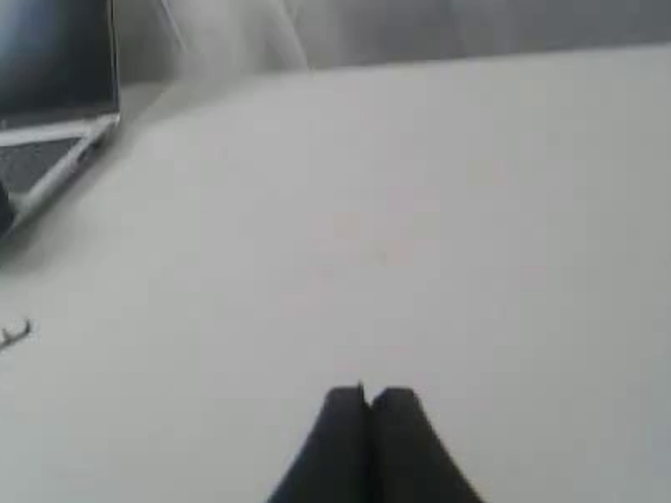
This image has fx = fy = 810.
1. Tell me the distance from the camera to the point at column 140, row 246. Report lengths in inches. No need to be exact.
Around 26 in
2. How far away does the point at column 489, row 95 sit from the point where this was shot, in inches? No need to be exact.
Around 29 in
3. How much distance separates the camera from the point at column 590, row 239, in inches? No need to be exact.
Around 21 in
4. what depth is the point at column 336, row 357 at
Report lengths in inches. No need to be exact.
Around 20 in
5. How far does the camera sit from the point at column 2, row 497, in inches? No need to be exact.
Around 19 in
